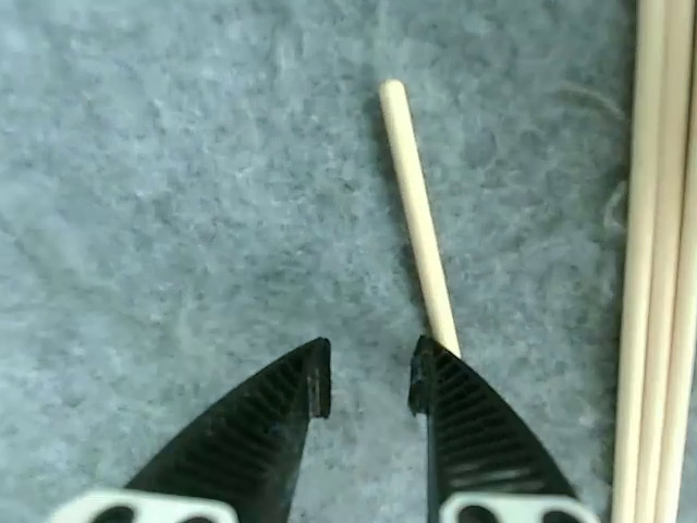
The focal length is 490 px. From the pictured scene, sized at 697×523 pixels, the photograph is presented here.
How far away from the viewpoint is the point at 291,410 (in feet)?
0.326

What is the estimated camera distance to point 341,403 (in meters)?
0.132

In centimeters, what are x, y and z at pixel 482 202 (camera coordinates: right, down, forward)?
(3.0, -1.5, 12.0)

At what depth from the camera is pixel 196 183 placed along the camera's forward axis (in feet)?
0.384

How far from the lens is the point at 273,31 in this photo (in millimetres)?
109

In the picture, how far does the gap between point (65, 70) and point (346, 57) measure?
0.207 ft

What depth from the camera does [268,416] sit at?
97 mm

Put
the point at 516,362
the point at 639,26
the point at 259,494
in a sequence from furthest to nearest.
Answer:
the point at 516,362 → the point at 639,26 → the point at 259,494

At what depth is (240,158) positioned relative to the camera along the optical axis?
0.116m

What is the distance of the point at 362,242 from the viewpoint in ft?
0.399

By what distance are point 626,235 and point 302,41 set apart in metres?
0.091

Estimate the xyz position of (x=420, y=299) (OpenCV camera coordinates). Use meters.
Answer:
(0.015, 0.009, 0.126)

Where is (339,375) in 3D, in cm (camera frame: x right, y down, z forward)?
(-0.6, 3.0, 13.0)

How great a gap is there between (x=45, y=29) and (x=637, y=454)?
0.595ft

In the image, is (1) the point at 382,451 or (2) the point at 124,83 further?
(1) the point at 382,451

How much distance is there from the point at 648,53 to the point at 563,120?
0.022 m

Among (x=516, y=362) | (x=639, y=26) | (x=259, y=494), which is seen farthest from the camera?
(x=516, y=362)

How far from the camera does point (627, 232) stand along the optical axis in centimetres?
12.2

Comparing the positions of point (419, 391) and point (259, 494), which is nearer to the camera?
point (259, 494)

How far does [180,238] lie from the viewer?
0.120 meters

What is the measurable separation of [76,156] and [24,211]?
0.063ft

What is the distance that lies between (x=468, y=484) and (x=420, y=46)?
9.1cm

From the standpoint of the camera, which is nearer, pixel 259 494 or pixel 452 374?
pixel 259 494
